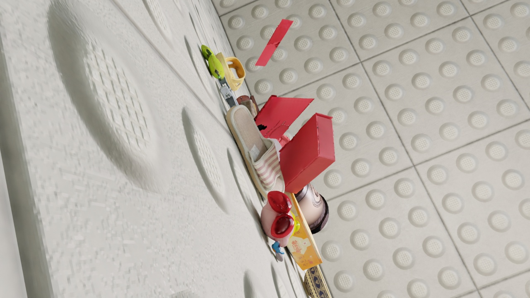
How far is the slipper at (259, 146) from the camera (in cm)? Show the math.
Edges: (241, 105), (279, 191)
Physical size parallel to the image plane ≈ 23.6 cm
Size in pixels = √((279 − 241)² + (191 − 105)²) = 94 px
Focal length ≈ 380 px
Depth = focal length × physical size / size in pixels = 380 × 23.6 / 94 = 95.4 cm
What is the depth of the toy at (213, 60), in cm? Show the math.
Edges: (205, 45), (220, 80)
Physical size parallel to the image plane ≈ 10.1 cm
Size in pixels = √((220 − 205)² + (80 − 45)²) = 38 px
Depth = focal length × physical size / size in pixels = 380 × 10.1 / 38 = 101.0 cm
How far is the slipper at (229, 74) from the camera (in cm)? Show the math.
Edges: (220, 52), (237, 90)
Physical size parallel to the image plane ≈ 15.4 cm
Size in pixels = √((237 − 220)² + (90 − 52)²) = 42 px
Depth = focal length × physical size / size in pixels = 380 × 15.4 / 42 = 139.3 cm
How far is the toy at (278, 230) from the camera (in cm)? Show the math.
Edges: (267, 194), (283, 259)
Physical size parallel to the image plane ≈ 14.1 cm
Size in pixels = √((283 − 267)² + (259 − 194)²) = 67 px
Depth = focal length × physical size / size in pixels = 380 × 14.1 / 67 = 80.0 cm
